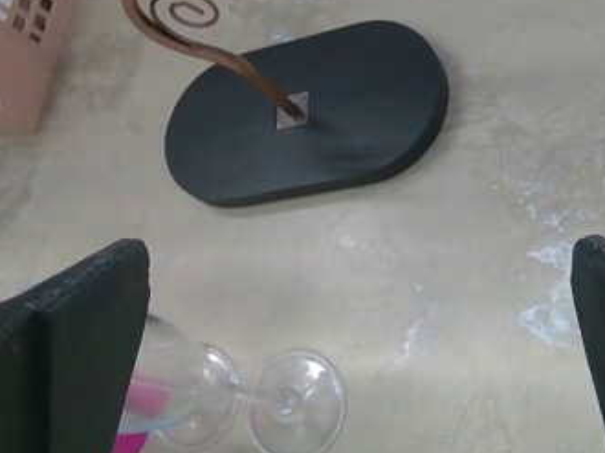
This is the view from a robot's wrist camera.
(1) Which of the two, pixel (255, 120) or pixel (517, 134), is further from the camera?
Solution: pixel (255, 120)
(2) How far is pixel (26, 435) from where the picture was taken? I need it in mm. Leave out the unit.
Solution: 103
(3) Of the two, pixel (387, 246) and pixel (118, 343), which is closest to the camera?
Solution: pixel (118, 343)
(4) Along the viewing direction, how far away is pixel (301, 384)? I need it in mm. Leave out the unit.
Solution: 462
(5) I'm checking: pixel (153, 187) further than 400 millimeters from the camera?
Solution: Yes.
